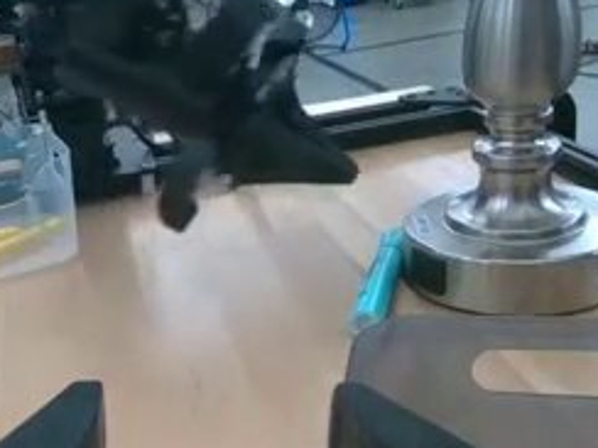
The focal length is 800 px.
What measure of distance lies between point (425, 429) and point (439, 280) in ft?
1.324

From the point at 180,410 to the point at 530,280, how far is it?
8.28 inches

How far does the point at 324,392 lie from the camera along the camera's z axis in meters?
0.387

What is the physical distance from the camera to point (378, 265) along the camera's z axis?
0.507 metres

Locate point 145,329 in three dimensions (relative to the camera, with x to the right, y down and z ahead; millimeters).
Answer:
(-90, 62, 462)

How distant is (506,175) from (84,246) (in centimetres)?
30.2

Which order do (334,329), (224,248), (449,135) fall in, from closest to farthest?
(334,329) → (224,248) → (449,135)

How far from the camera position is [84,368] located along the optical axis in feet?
1.401

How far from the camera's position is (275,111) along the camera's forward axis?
501 mm

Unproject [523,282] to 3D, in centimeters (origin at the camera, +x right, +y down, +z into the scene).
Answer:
(11.9, 3.4, 46.7)

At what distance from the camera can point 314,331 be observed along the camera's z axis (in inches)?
17.34

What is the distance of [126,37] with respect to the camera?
472 mm

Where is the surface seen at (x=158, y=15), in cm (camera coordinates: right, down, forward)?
(-8.4, -12.2, 47.4)

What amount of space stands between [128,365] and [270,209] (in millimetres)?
241

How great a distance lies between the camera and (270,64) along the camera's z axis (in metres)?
0.497

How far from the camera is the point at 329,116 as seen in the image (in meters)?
0.784

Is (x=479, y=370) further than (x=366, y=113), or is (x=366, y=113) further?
(x=366, y=113)

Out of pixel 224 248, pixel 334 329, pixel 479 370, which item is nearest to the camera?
pixel 479 370

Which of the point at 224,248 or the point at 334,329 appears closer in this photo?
the point at 334,329

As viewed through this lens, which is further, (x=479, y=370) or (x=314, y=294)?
(x=314, y=294)

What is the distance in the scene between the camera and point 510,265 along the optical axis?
0.467 m

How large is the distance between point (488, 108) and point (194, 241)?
0.220 meters

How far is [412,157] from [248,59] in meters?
0.273
